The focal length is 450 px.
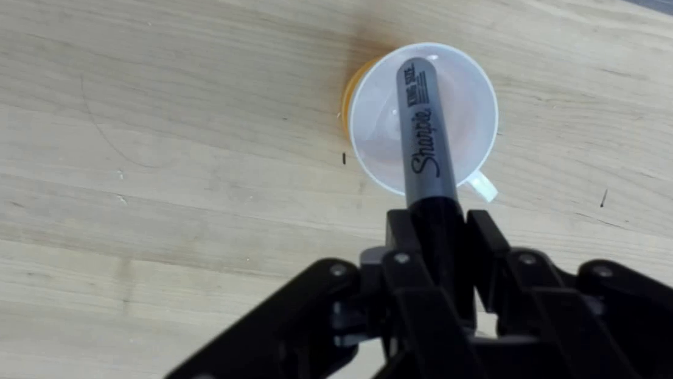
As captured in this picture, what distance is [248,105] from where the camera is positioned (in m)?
0.28

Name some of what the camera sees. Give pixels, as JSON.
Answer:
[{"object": "grey Sharpie", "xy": [425, 126]}]

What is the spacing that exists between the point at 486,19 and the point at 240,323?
0.26 metres

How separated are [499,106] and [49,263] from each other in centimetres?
31.1

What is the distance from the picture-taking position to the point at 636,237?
12.98 inches

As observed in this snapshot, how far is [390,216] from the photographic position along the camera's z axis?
159mm

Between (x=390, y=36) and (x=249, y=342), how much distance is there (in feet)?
0.76

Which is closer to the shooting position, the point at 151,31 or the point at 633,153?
the point at 151,31

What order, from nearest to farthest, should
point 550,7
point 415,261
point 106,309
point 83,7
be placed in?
point 415,261 → point 83,7 → point 550,7 → point 106,309

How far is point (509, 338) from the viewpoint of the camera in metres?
0.10

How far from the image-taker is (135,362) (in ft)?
1.04

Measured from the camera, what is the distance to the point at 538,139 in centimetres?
30.4

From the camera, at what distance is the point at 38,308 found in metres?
0.30

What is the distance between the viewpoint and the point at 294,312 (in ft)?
0.33

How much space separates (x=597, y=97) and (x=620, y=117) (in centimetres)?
2.5

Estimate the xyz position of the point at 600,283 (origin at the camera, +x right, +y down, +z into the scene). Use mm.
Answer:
(70, 25, 114)

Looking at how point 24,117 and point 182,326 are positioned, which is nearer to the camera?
point 24,117

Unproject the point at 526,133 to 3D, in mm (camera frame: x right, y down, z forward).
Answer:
(131, -38, 302)
